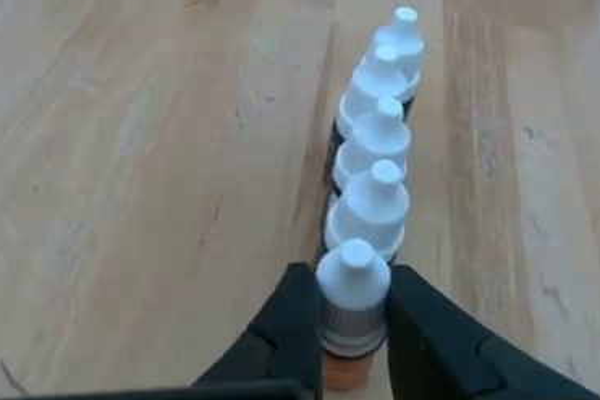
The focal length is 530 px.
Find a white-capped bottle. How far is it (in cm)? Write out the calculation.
Pixel: (367, 214)
Endpoints: (337, 200), (406, 214)
Size in pixels = sqrt((406 - 337)**2 + (214 - 200)**2) = 70 px
Actual size ~ 1.5 cm
Distance from the camera = focal length * actual size / size in pixels = 530 * 1.5 / 70 = 11.4 cm
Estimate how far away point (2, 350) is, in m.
0.122
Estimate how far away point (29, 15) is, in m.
0.197
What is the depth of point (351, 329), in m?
0.095
